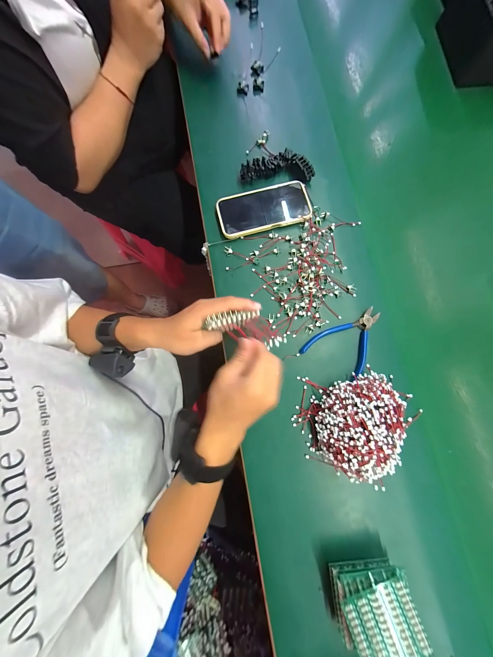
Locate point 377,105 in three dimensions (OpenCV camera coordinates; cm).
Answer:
(49.5, -84.4, 81.5)

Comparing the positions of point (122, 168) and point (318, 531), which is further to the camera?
point (122, 168)

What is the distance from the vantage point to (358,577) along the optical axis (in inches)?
11.41

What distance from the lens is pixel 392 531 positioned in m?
0.330

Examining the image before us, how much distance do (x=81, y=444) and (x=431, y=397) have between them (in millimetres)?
615

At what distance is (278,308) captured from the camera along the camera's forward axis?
0.383 meters

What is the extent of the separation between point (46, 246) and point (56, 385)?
0.363 metres

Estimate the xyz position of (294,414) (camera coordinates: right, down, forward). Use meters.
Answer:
(0.079, 0.142, 0.354)

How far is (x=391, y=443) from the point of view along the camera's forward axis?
0.297 meters

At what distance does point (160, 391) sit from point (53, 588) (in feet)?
1.001

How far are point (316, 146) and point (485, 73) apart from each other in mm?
360

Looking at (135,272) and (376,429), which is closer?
(376,429)

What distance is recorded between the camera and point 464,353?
0.807m

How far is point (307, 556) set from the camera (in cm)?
33.8

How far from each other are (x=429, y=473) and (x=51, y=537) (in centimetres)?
52.7

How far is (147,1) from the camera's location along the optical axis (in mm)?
353

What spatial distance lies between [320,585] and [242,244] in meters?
0.562

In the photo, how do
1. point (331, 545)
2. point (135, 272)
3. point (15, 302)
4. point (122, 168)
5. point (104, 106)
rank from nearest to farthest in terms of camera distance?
point (15, 302) → point (331, 545) → point (104, 106) → point (122, 168) → point (135, 272)

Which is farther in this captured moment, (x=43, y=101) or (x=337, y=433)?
(x=43, y=101)

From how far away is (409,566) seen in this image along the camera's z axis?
30.7 centimetres

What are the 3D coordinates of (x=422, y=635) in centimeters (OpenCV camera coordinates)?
(21.5, 37.5, 26.3)

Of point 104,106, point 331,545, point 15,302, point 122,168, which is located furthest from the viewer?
point 122,168

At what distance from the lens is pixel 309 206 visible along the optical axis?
40.6 centimetres
